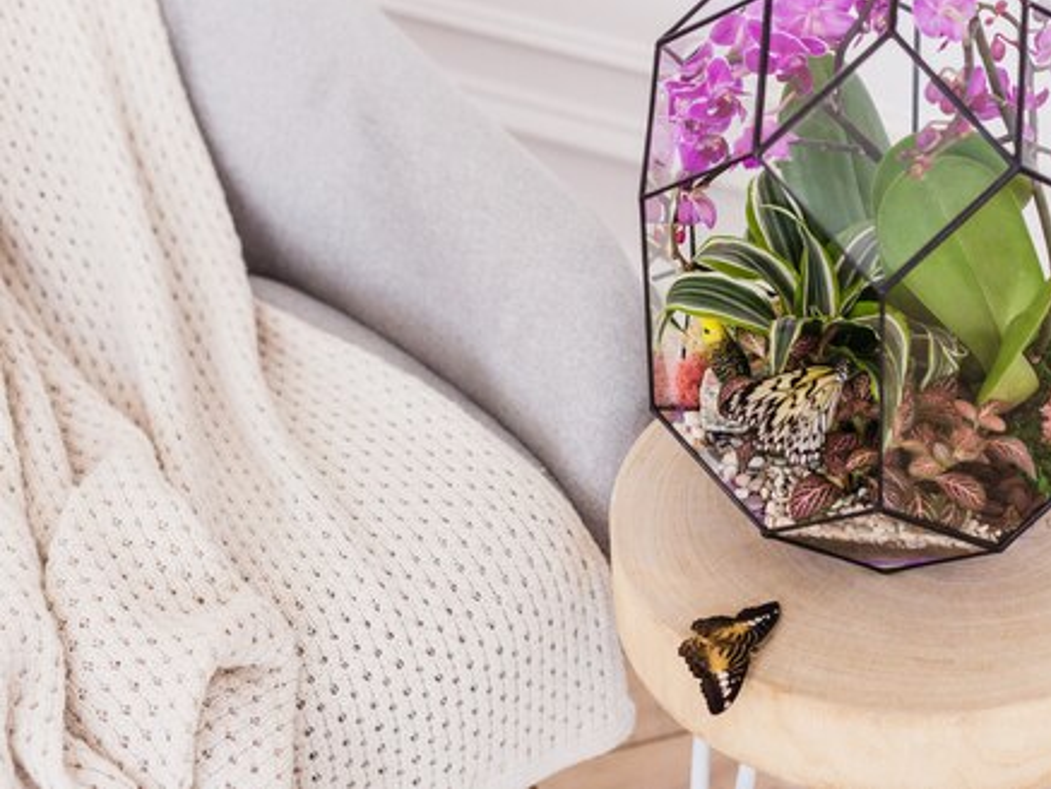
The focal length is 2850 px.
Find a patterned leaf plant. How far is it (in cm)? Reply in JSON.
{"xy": [804, 294], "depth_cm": 142.9}
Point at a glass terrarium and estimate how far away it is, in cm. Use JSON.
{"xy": [893, 227], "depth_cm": 137.4}
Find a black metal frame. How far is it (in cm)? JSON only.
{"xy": [953, 224], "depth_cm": 135.4}
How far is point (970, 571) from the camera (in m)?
1.472
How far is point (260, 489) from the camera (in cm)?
163.2
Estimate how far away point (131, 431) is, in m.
1.632
